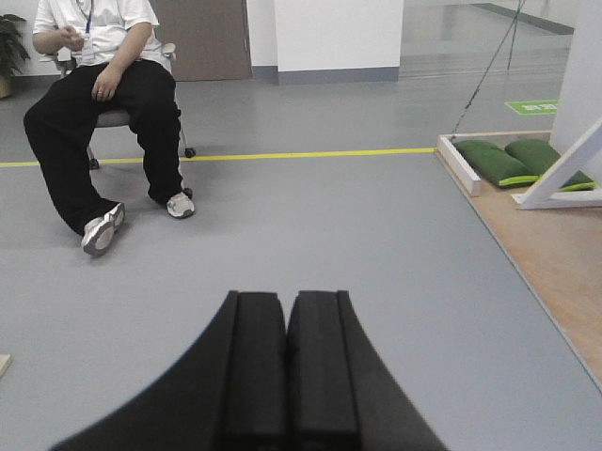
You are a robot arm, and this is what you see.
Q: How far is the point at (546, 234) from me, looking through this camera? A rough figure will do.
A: 169 cm
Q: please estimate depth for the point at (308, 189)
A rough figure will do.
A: 212 cm
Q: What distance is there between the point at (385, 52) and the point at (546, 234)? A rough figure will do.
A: 230 cm
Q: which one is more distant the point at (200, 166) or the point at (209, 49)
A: the point at (209, 49)
